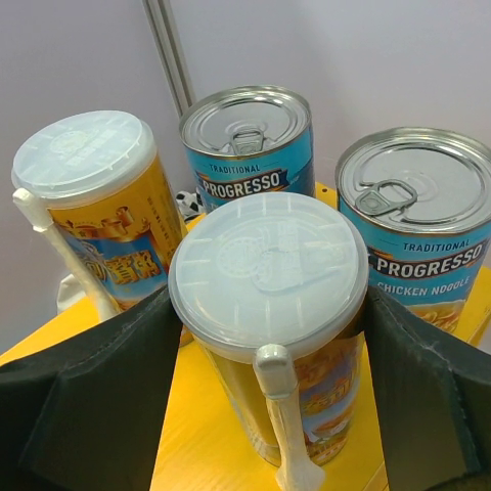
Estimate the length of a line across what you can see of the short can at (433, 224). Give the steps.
Actual size: about 8.0 cm
Edge pixels: (336, 183), (488, 247)
Size in the image = sqrt((488 - 336)^2 + (247 - 183)^2) = 165 px
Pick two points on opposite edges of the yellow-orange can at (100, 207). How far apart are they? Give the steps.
Actual size: about 5.8 cm
Edge pixels: (65, 238), (159, 158)
Size in the image = sqrt((159 - 65)^2 + (238 - 158)^2) = 123 px
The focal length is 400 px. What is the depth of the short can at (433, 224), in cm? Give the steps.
Depth = focal length * actual size / size in the image = 400 * 8.0 / 165 = 19.4 cm
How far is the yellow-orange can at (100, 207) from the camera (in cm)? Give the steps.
Depth = focal length * actual size / size in the image = 400 * 5.8 / 123 = 18.9 cm
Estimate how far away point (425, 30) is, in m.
0.39
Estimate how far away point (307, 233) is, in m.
0.14
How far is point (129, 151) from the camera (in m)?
0.18
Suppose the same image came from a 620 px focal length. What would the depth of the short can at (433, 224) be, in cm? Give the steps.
Depth = focal length * actual size / size in the image = 620 * 8.0 / 165 = 30.1 cm
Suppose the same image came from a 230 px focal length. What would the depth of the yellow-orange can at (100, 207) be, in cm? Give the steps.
Depth = focal length * actual size / size in the image = 230 * 5.8 / 123 = 10.8 cm
